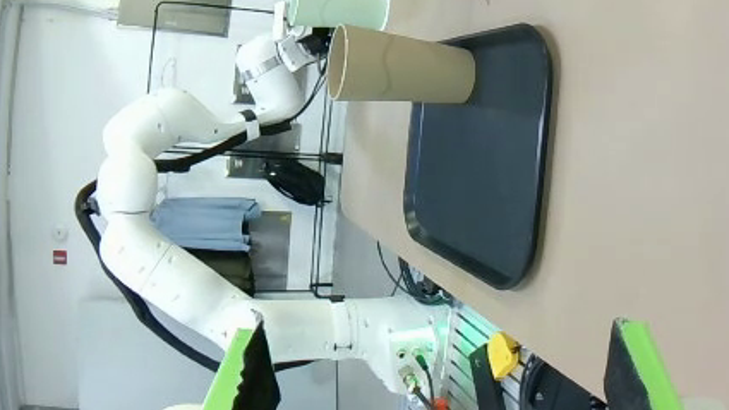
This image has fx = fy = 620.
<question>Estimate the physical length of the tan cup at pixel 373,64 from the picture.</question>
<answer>166 millimeters</answer>
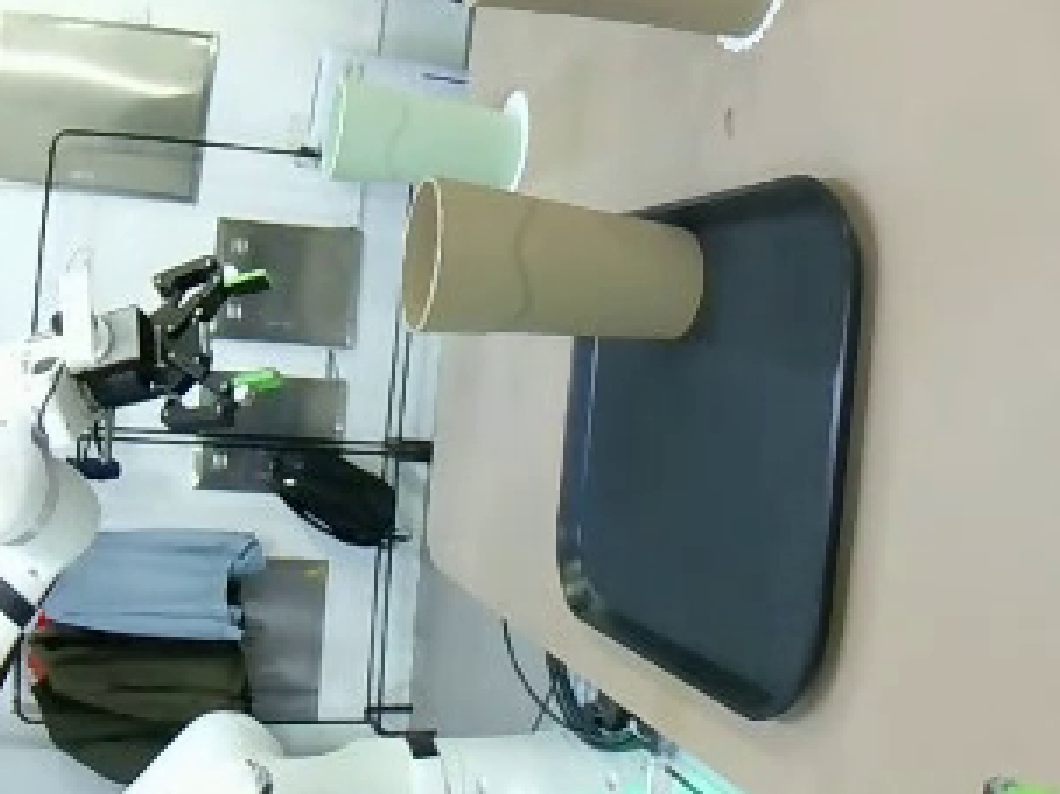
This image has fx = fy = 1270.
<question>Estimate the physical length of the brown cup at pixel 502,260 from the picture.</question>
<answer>167 millimeters</answer>
